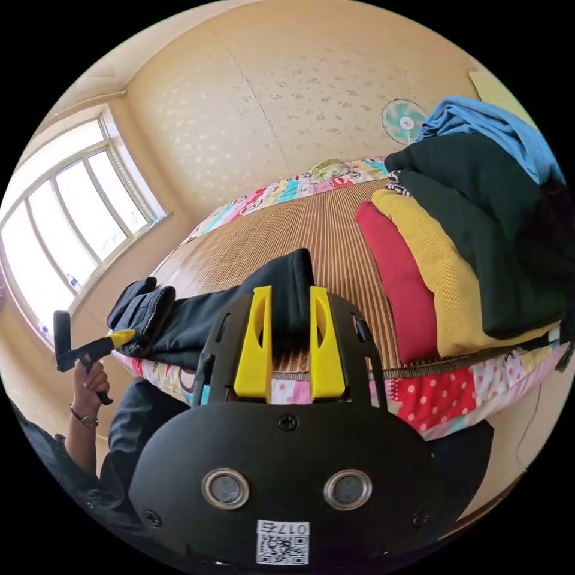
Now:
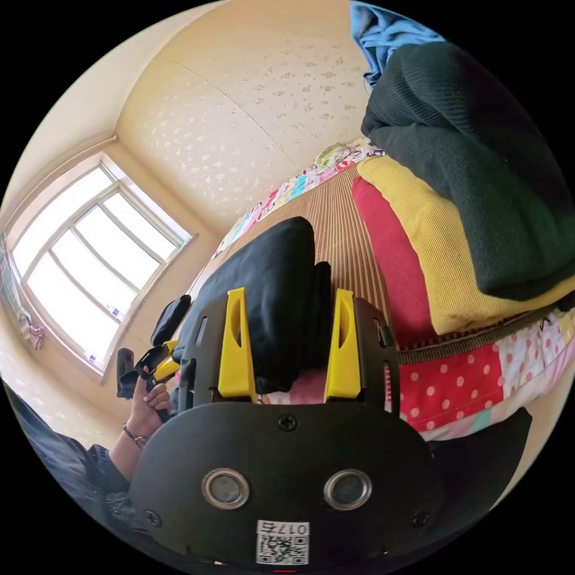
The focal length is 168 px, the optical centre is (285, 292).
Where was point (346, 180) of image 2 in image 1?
[344, 199]
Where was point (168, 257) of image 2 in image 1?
[137, 231]
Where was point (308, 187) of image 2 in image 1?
[300, 194]
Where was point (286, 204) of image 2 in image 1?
[275, 205]
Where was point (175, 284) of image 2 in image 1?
[138, 263]
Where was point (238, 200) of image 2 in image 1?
[222, 189]
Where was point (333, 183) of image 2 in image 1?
[329, 198]
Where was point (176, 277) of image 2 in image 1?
[142, 255]
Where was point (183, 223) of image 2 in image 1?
[161, 198]
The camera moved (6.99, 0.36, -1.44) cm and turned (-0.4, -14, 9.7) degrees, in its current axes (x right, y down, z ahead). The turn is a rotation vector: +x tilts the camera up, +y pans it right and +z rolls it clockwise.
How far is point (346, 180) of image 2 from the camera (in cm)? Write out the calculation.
Match in image 1: (344, 199)
Lens distortion: too large to triangulate
Estimated depth ≈ 54.1 cm
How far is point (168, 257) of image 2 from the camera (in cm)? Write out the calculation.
Match in image 1: (137, 231)
Lens distortion: too large to triangulate
Estimated depth ≈ 170.9 cm
